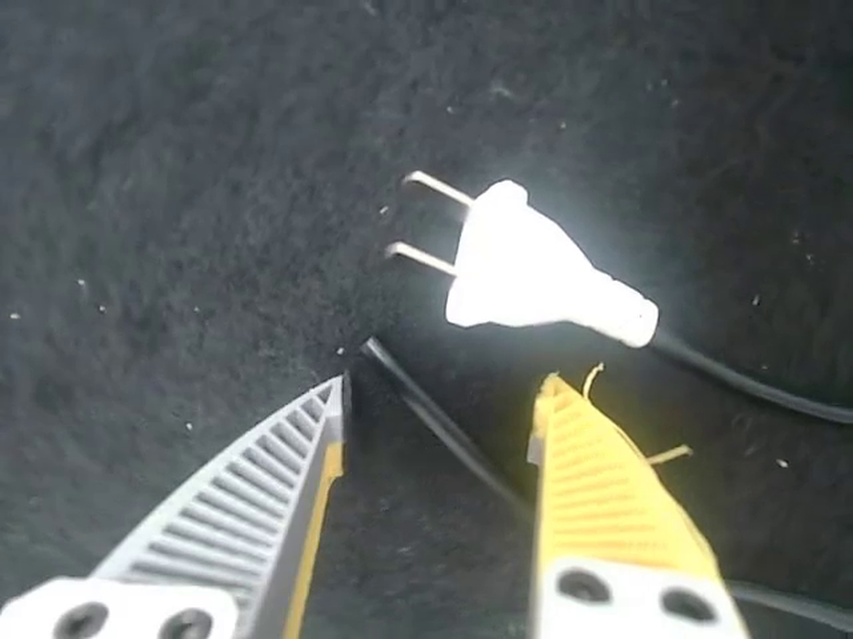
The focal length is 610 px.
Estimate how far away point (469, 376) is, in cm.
11.7
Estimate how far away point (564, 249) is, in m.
0.110
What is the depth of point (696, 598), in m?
0.072
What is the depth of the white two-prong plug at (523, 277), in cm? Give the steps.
Actual size ≈ 2.2 cm
Opposite edges: (518, 326), (532, 207)
Size in pixels = √((532 - 518)² + (326 - 207)²) = 120 px
Distance from the camera = focal length · actual size / size in pixels = 610 · 2.2 / 120 = 11.2 cm
